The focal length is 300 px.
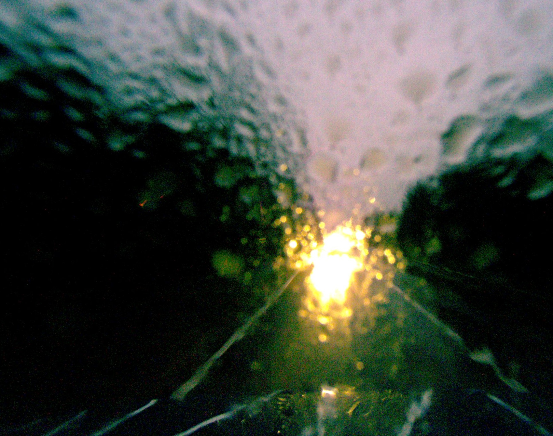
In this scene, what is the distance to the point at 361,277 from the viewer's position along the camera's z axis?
10821 millimetres

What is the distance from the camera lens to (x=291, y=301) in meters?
7.72

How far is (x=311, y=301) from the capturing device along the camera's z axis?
24.6ft

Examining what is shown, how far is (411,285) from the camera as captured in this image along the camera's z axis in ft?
29.1

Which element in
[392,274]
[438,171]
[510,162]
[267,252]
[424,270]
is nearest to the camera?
[392,274]

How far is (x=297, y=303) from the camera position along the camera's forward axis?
7469 mm

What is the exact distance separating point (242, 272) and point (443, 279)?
34.4 feet

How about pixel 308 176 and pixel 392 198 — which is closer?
pixel 392 198

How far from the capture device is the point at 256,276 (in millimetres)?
14066

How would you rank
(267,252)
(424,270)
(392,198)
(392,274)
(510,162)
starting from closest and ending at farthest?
(392,198)
(392,274)
(424,270)
(510,162)
(267,252)

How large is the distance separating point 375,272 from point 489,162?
1823 centimetres

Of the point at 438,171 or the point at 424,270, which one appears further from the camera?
the point at 438,171

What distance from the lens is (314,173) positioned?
2506 cm

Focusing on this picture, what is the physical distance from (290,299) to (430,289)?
4.12 meters

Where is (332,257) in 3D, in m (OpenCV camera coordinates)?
(4.50, 3.20, 23.23)

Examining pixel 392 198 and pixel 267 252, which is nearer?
pixel 392 198

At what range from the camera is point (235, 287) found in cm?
1150

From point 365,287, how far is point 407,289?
1.36m

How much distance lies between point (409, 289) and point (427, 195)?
3641cm

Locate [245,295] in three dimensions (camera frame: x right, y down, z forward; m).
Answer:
(-0.96, 2.45, 9.54)

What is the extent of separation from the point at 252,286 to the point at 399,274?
590 centimetres

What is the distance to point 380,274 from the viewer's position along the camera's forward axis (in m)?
11.6

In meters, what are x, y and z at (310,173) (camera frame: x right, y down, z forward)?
(2.97, -3.71, 25.45)
